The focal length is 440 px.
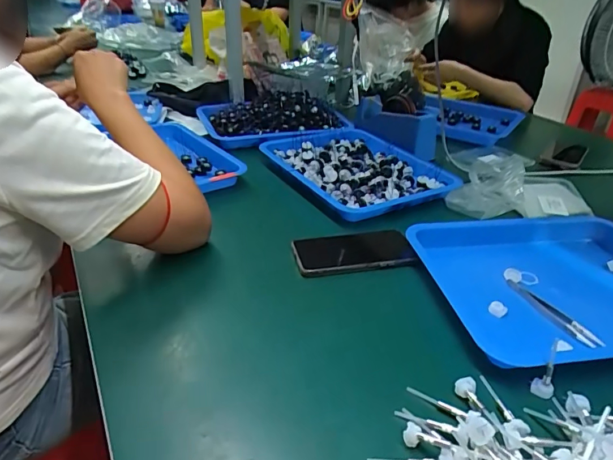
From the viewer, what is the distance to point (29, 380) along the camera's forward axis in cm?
53.9

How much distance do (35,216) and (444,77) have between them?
41.52 inches

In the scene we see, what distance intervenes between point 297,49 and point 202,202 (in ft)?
3.41

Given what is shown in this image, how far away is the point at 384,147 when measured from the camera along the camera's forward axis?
86.8cm

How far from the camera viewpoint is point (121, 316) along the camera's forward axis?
0.49 meters

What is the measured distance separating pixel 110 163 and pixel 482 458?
0.44 meters

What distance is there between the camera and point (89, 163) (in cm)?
44.5

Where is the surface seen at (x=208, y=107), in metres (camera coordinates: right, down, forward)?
(-0.236, -0.292, 1.040)

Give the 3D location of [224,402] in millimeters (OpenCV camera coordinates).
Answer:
(-77, 161, 407)

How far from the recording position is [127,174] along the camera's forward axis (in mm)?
469

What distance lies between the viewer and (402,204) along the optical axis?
703 mm

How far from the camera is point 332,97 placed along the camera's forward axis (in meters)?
1.24

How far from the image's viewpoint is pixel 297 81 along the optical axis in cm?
105.2

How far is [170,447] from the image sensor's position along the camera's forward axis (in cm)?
36.1

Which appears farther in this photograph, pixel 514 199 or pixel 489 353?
pixel 514 199

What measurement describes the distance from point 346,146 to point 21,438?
2.319 ft

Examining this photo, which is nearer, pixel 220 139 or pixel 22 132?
pixel 22 132

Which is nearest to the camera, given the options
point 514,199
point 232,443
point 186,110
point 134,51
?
point 232,443

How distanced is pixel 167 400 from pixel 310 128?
679 mm

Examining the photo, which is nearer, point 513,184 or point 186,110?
point 513,184

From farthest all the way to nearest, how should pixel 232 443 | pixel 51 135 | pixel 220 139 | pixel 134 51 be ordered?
pixel 134 51
pixel 220 139
pixel 51 135
pixel 232 443

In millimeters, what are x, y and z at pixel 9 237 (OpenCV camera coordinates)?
(-302, 7, 442)

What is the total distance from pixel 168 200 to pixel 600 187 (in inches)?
31.94
